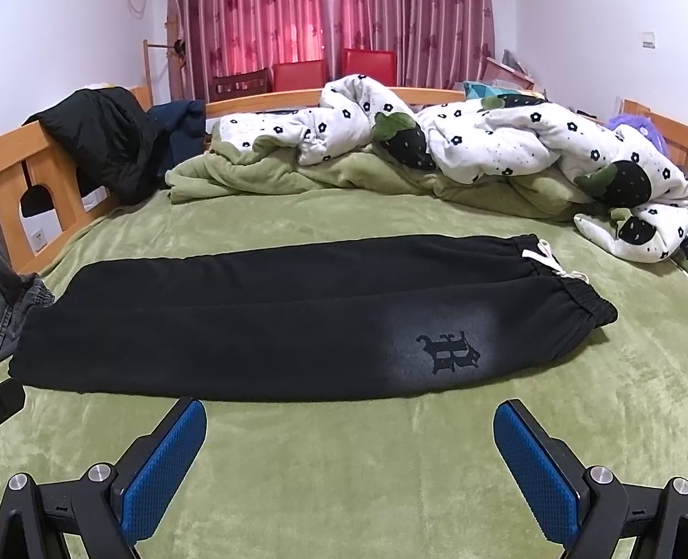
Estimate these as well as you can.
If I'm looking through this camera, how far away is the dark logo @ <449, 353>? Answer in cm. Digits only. 37
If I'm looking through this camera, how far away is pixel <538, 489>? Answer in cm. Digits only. 7
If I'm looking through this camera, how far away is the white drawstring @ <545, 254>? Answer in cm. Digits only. 50
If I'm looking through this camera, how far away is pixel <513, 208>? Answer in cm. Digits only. 75
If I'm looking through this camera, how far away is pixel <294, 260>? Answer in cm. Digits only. 58
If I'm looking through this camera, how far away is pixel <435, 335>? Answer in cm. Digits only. 39
